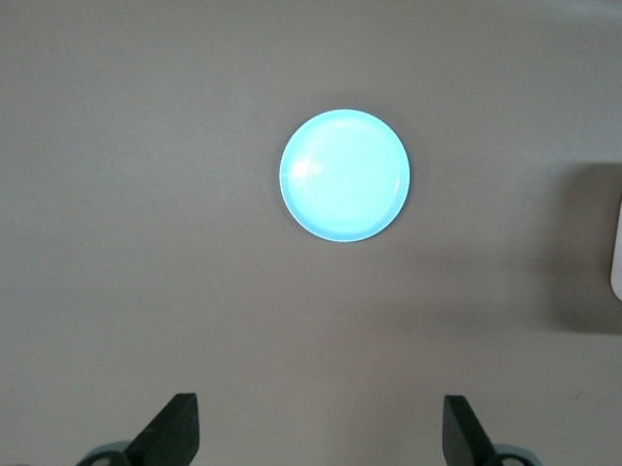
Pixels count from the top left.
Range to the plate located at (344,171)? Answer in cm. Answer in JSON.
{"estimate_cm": 60.2}
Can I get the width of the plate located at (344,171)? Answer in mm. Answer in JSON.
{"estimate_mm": 184}
